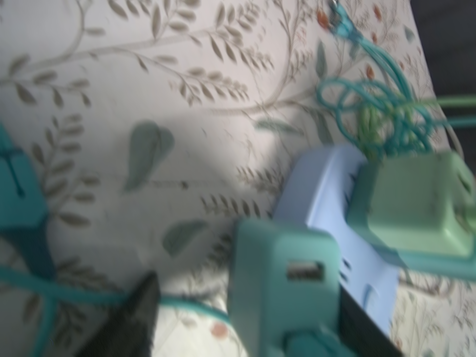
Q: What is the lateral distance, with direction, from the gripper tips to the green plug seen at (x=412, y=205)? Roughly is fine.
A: Right: 79mm.
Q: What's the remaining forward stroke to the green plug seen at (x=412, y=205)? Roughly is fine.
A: About 22mm.
